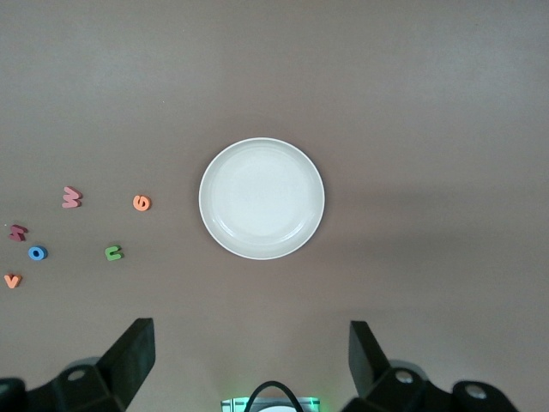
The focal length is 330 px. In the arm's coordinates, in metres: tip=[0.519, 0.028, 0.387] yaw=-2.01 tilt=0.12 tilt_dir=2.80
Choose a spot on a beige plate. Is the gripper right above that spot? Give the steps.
Beige plate: pixel (262, 197)
Going straight down, the gripper lands at: (264, 187)
Error right in the image ≈ -0.004 m
Error up in the image ≈ -0.016 m
Image right, in the arm's axes = (cos(yaw), sin(yaw)) = (cos(-2.01), sin(-2.01)) = (-0.425, -0.905)
Image up, in the arm's axes = (-sin(yaw), cos(yaw)) = (0.905, -0.425)
Move = error right × image right + error up × image up = -0.004 × (-0.425, -0.905) + (-0.016) × (0.905, -0.425) = (-0.013, 0.010) m
New position = tip + move = (0.519, 0.028) + (-0.013, 0.010) = (0.506, 0.038) m
Distance to move = √((-0.013)² + 0.010²) = 0.016 m
Lined up (within 0.02 m)? 0.016 < 0.02, so yes
